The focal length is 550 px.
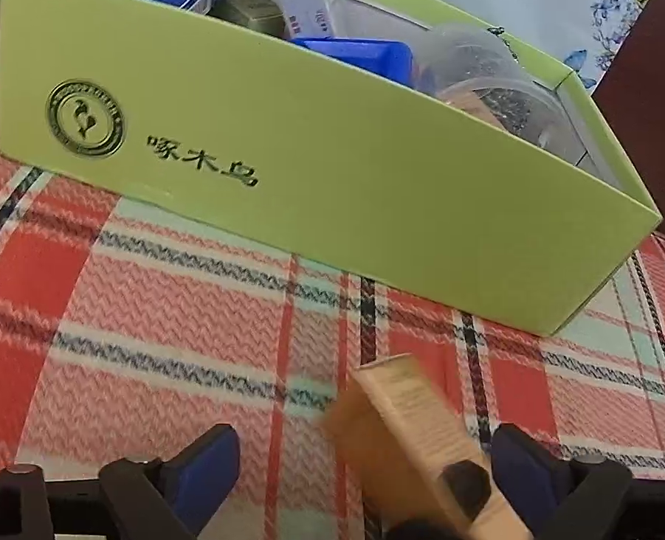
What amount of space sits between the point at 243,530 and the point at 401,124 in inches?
5.53

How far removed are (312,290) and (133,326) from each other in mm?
75

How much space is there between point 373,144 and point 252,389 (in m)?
0.095

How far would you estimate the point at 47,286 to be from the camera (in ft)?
0.582

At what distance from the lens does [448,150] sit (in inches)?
7.41

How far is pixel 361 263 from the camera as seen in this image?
232 mm

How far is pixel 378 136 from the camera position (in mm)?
188

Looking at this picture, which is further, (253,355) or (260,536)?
(253,355)

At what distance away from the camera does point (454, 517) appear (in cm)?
14.1

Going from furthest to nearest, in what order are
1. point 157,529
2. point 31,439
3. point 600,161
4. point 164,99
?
point 600,161 → point 164,99 → point 31,439 → point 157,529

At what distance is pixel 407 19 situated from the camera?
11.82 inches

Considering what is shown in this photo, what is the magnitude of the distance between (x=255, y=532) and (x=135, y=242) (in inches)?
4.69

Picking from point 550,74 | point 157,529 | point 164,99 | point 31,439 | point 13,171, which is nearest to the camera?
point 157,529

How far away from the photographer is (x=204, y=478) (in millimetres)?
114

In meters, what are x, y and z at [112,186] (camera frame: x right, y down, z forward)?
(-0.092, -0.036, 0.215)

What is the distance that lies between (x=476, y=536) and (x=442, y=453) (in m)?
0.027

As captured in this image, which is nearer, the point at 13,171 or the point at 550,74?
the point at 13,171

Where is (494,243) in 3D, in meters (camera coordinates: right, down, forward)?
(0.065, -0.011, 0.216)

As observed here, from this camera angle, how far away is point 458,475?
14.8cm

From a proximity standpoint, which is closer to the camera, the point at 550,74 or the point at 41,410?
the point at 41,410

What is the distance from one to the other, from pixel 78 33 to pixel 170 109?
0.046 meters

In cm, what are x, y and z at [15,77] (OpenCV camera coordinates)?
(-12.5, -7.7, 18.1)

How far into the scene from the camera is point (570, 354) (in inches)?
10.13
